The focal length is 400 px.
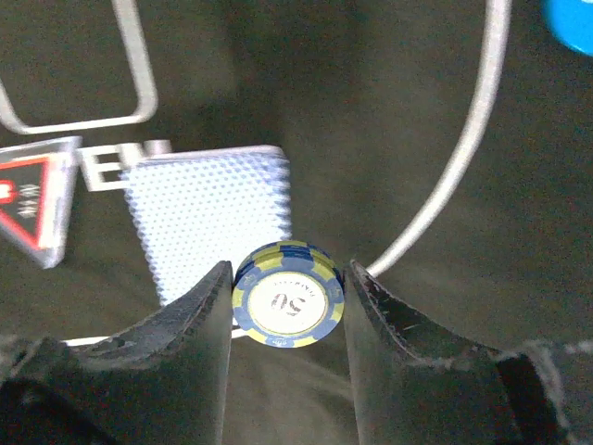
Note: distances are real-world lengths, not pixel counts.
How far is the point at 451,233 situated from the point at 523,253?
42 mm

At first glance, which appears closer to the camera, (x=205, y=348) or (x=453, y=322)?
(x=205, y=348)

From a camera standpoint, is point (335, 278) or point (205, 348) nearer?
point (205, 348)

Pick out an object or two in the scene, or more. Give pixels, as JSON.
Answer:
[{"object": "clear red-black triangle marker", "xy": [19, 198]}]

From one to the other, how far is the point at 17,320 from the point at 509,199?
0.281 m

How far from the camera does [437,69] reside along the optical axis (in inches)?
6.84

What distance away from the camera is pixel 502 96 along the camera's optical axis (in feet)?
0.585

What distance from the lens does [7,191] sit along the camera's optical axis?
0.188 metres

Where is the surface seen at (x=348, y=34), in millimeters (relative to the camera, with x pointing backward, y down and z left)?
(-168, -79, -22)

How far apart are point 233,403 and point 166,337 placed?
201mm

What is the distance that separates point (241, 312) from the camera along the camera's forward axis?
142mm

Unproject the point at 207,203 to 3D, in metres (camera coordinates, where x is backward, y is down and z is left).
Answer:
(-0.179, -0.009, 0.040)

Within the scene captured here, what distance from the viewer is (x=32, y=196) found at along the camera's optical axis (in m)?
0.189

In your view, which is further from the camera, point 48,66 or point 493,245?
point 493,245

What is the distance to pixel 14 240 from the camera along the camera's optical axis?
209 mm

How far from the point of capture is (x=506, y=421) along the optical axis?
4.3 cm

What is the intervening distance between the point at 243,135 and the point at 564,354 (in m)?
0.167

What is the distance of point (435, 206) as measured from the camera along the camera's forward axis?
7.88 inches
